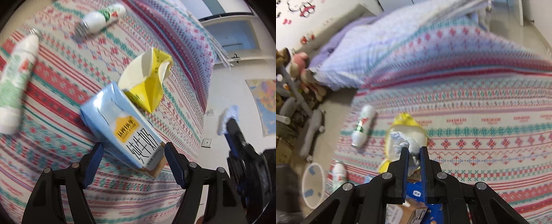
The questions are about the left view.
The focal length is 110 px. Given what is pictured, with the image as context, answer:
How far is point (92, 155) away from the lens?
8.5cm

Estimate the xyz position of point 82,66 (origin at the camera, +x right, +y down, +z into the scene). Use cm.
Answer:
(-7.0, -6.7, 11.8)

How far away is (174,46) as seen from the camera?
25.3 cm

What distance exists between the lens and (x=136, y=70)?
17.1 centimetres

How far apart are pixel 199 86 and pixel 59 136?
0.460 m

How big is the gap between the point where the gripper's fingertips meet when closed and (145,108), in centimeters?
4.6

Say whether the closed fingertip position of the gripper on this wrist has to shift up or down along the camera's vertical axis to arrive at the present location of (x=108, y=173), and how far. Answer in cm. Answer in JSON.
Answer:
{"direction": "down", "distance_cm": 5.0}

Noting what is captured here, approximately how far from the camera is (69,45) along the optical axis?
0.101m

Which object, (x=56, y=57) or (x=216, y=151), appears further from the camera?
(x=216, y=151)

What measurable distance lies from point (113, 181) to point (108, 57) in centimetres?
19.3

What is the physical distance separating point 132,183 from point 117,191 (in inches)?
1.28

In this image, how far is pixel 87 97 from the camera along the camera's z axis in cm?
12.4

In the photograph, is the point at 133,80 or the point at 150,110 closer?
the point at 150,110

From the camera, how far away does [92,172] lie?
74 millimetres

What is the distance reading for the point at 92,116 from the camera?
9.0cm

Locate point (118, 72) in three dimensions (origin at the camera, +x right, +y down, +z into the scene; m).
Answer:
(-0.026, -0.069, 0.155)

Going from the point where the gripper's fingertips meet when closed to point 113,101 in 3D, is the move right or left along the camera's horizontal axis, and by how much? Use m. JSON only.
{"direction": "left", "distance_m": 0.020}

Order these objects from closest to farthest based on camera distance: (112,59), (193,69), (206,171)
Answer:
(206,171) → (112,59) → (193,69)

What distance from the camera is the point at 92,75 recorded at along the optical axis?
0.419 ft

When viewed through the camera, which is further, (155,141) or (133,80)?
(133,80)

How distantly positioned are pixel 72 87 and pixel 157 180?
0.252 meters

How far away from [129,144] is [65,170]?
0.214 ft

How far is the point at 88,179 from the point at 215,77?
1.975m

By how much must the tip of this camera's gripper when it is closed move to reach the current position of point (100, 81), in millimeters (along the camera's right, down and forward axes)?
(-47, -84, 5)

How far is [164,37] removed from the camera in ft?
0.769

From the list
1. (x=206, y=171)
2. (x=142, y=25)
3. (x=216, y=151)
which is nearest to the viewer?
(x=206, y=171)

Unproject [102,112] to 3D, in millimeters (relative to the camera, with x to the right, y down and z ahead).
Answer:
(-29, -3, 94)
